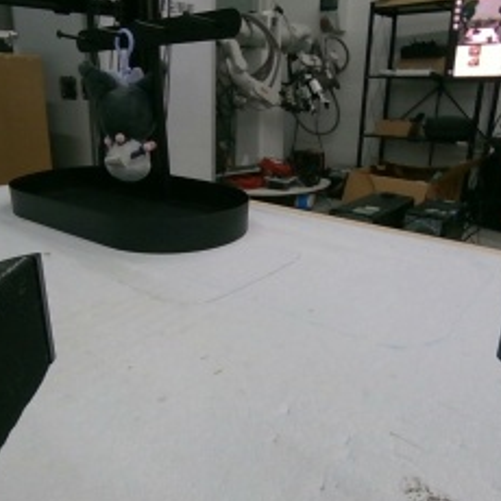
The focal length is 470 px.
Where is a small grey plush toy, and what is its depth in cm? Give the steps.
Position in the image: (116, 90)
Endpoints: (114, 71), (142, 176)
Size in the image = sqrt((142 - 114)^2 + (176 - 71)^2) = 109 px
Real size ≈ 11.2 cm
Depth = focal length * real size / size in the image = 470 * 11.2 / 109 = 48.3 cm
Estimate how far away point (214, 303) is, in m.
0.306
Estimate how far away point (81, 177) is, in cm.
61.3
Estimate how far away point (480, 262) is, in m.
0.375
